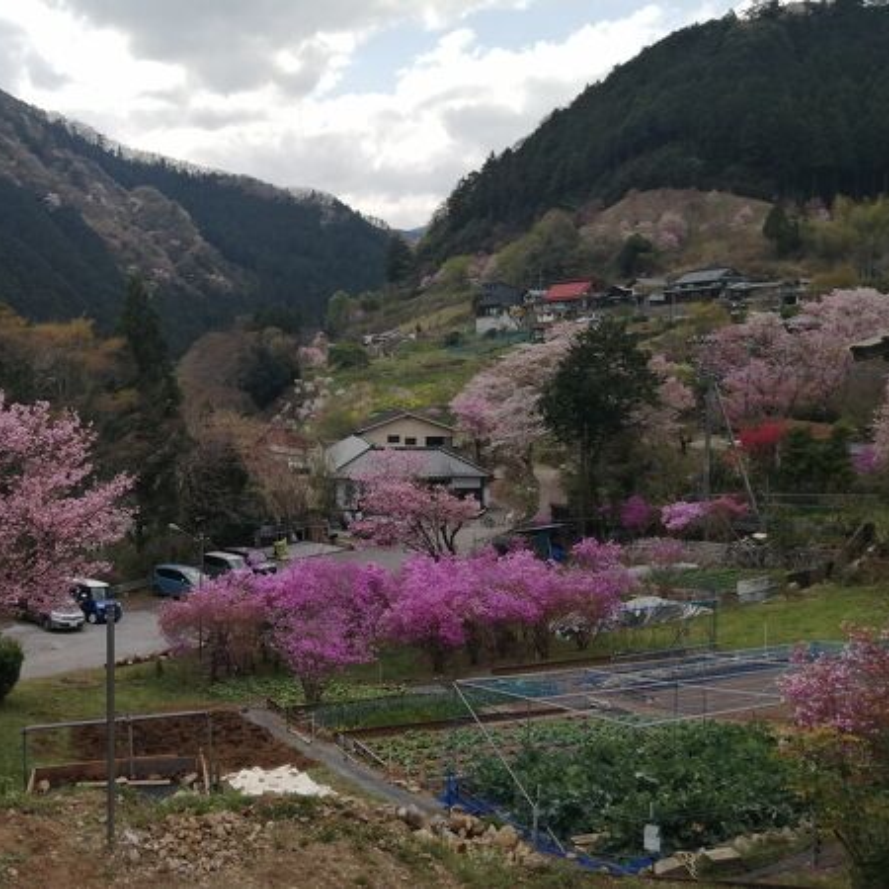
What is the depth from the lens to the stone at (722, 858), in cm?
942.2
